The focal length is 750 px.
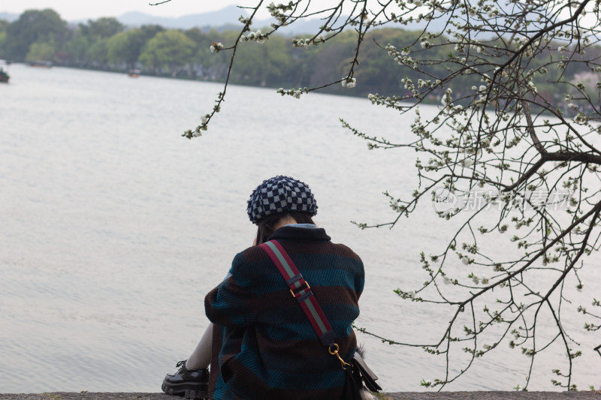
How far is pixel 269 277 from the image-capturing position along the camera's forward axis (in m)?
2.94

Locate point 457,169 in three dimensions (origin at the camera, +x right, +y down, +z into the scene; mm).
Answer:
(4767, -933, 22812)

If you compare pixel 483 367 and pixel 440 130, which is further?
pixel 440 130

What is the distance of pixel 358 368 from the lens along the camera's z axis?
3156 millimetres

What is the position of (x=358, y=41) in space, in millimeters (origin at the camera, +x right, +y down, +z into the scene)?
(263, -715, 3398)

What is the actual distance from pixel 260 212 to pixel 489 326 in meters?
6.69

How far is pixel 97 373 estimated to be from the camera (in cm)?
697

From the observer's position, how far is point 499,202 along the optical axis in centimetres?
459

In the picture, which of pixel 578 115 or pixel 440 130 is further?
pixel 440 130

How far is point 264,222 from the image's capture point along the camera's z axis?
3.21 metres

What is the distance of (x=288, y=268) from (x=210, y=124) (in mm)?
35984

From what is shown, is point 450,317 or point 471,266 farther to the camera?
point 471,266

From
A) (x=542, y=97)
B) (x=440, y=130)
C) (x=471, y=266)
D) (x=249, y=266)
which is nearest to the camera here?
(x=249, y=266)

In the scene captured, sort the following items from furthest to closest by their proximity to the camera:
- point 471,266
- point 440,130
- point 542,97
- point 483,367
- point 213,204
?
point 440,130, point 213,204, point 471,266, point 483,367, point 542,97

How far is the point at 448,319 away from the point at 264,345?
6818 millimetres

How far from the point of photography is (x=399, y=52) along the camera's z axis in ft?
16.8

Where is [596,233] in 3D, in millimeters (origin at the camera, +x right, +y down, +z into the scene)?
(5807, 649, 14797)

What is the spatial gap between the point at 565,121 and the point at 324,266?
1.91 meters

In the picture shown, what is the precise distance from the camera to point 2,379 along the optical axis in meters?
6.61

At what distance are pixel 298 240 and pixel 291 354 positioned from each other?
0.45 meters

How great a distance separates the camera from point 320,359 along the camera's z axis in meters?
3.00

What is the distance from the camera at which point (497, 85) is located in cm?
443

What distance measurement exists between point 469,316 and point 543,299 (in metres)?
5.52
